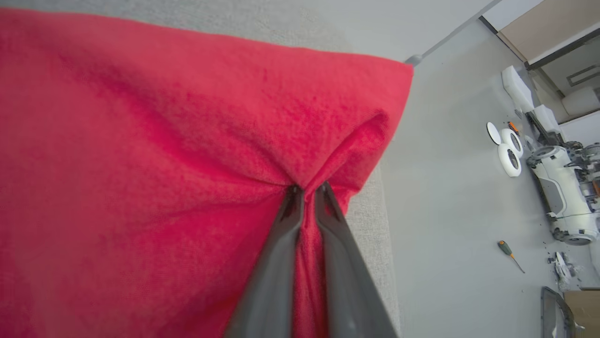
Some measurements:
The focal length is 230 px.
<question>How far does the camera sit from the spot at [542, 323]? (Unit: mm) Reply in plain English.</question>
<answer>Estimated at 1089 millimetres.</answer>
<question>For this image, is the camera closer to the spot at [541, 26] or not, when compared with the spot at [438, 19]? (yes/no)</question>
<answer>no</answer>
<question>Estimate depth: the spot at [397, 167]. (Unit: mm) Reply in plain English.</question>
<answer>Maybe 920 millimetres.</answer>
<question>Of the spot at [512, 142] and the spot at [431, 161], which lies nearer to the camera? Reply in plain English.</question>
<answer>The spot at [431, 161] is the nearer one.</answer>
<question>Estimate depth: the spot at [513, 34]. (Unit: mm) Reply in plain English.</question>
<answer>About 2634 millimetres.</answer>
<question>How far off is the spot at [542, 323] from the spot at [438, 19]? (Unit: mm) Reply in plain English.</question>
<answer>About 1541 millimetres apart.</answer>
